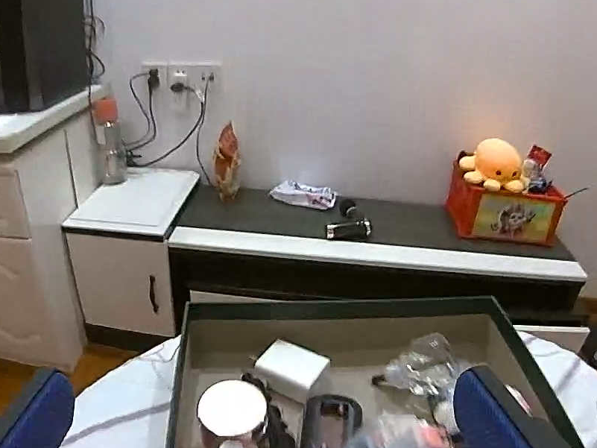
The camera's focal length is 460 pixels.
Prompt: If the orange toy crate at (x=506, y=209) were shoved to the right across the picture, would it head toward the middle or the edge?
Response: the edge

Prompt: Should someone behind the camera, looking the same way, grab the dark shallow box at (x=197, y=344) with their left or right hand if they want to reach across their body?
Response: right

